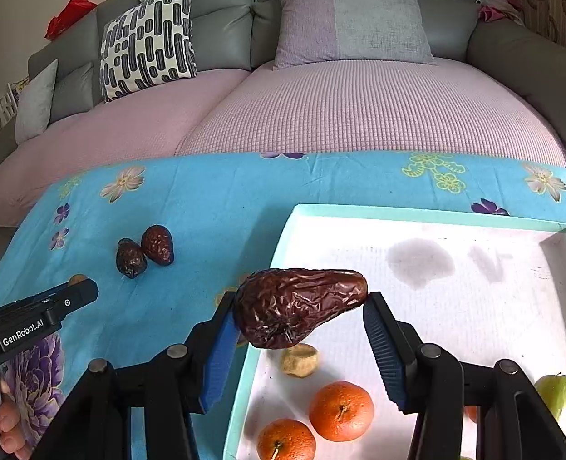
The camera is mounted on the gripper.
Q: Looking at this photo, is the point at column 155, row 345 or the point at column 120, row 116 farther from where the picture was taken?
A: The point at column 120, row 116 lies farther out.
Q: Is the point at column 479, row 41 in front of the point at column 503, row 191, as seen from the camera? Yes or no?
A: no
Q: Kindly provide the distance between the point at column 155, row 345 and the point at column 503, row 191.
A: Estimated: 39.1 cm.
Q: The point at column 170, row 370 is how far from the camera?
A: Its depth is about 6.6 cm.
Q: For this image, is the camera closer to the point at column 106, row 172 or not, when compared with the point at column 298, row 74? Yes or no?
A: yes
